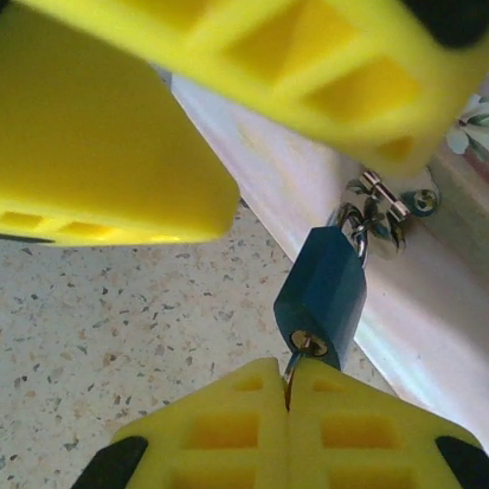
If the hasp is the target, which direction of camera turn would correct the aim, left or right? Return JSON.
=> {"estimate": "right"}
Suppose the robot wants the padlock to leave its view as fast as possible. Should it rotate the camera left or right? Return JSON.
=> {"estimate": "left"}
Sweeping upward from the bottom border of the picture, would the hasp be reached before the padlock? Return JSON.
=> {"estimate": "no"}
